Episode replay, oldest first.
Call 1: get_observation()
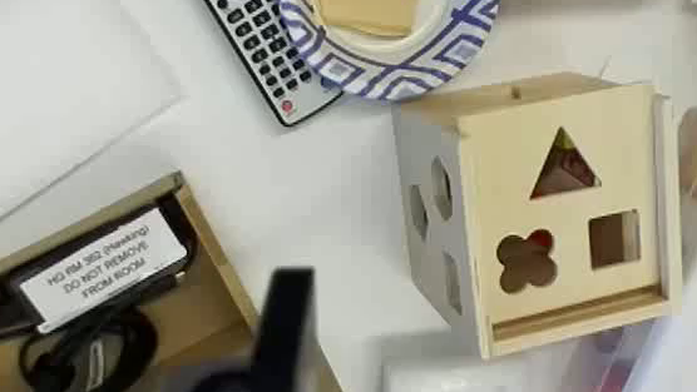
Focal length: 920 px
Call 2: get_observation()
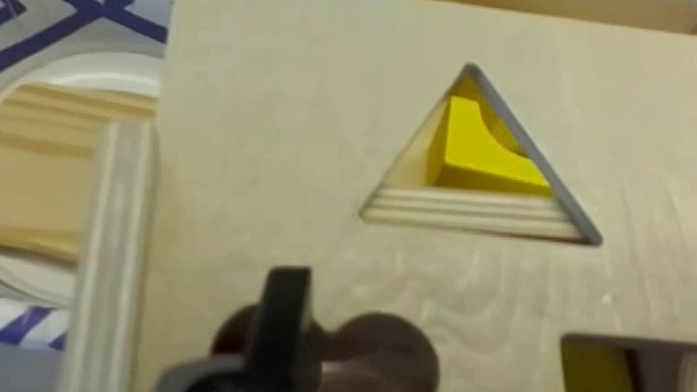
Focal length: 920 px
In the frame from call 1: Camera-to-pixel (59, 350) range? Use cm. approx. 60.0 cm
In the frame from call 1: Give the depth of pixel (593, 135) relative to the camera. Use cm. approx. 54.4 cm
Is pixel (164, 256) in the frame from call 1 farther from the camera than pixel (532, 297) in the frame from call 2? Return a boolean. true
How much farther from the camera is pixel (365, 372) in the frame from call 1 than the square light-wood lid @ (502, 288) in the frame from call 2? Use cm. 53.1 cm
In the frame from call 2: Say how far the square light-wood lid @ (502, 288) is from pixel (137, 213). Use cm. approx. 6.4 cm
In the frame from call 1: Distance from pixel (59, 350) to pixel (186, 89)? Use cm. approx. 18.8 cm
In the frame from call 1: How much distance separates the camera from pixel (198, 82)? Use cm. approx. 61.5 cm
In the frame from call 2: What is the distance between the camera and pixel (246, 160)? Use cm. approx. 16.8 cm
